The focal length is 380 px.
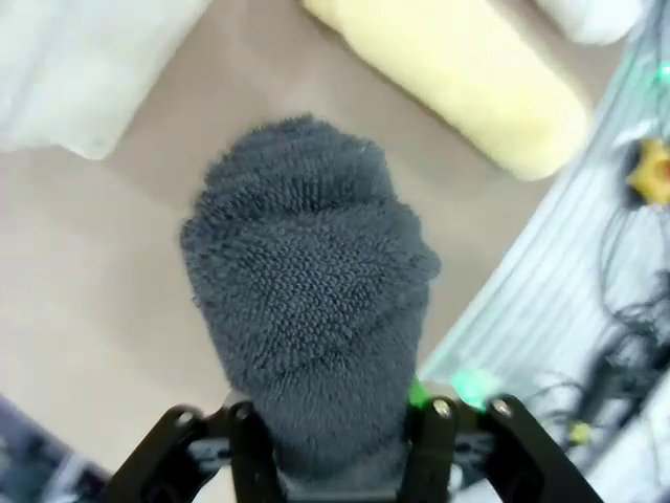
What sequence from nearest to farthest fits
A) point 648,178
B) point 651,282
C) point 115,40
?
point 115,40 → point 648,178 → point 651,282

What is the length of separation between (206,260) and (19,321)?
342mm

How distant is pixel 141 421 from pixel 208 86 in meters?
0.311

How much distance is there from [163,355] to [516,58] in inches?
13.91

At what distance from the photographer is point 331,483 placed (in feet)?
0.341

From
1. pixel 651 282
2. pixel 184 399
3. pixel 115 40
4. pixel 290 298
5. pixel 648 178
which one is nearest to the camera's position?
pixel 290 298

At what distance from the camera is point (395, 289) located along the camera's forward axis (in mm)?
99

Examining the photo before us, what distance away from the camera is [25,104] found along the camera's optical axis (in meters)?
0.225

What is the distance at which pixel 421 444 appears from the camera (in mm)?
88

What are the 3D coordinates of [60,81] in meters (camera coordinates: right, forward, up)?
(-0.222, 0.227, 0.143)

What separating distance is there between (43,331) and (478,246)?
0.409 meters

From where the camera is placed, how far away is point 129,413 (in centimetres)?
31.4

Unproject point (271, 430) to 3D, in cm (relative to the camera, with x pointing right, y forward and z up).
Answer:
(-1.8, 10.1, -4.9)

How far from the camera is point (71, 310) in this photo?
0.284 meters

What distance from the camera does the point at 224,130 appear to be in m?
0.261

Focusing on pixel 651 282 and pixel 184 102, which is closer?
pixel 184 102

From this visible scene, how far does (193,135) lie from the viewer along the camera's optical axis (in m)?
0.260

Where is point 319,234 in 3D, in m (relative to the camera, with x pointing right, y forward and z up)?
(-0.003, 0.097, 0.006)

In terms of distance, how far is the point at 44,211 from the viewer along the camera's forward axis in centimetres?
26.0

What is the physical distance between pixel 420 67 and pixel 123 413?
1.285ft

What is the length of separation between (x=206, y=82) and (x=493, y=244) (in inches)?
10.31

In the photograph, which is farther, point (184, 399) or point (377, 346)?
point (184, 399)
